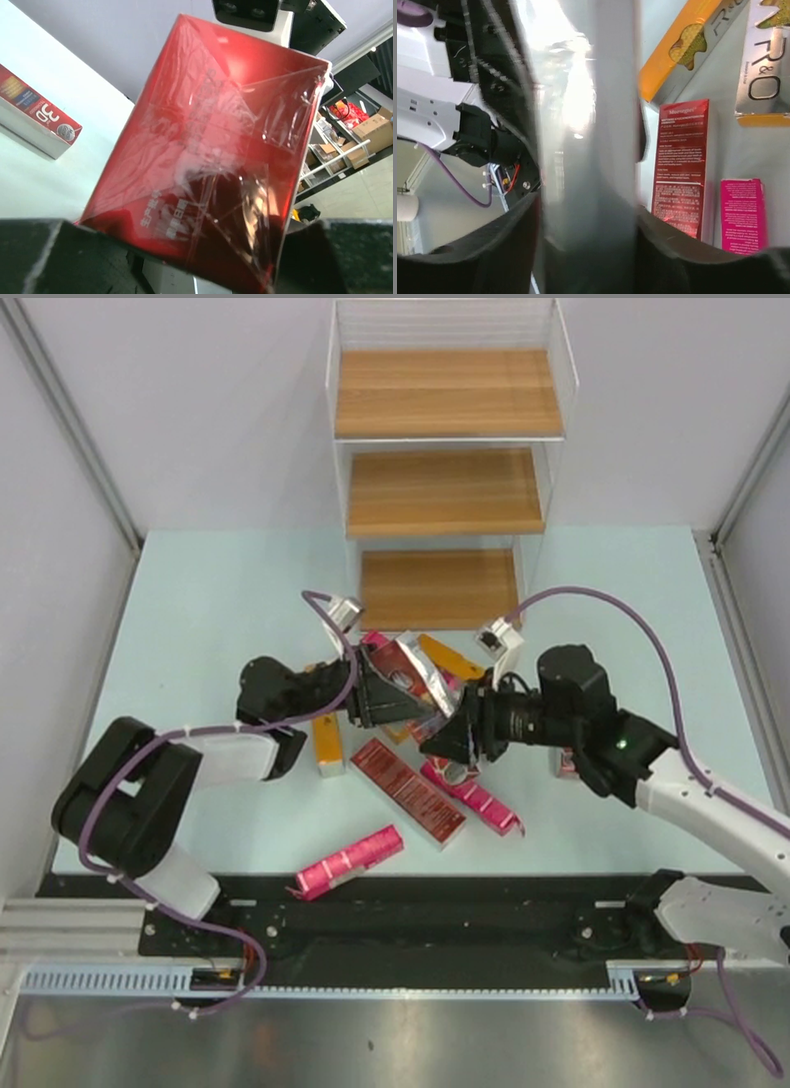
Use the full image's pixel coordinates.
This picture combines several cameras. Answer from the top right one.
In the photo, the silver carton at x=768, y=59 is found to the right of the gripper.
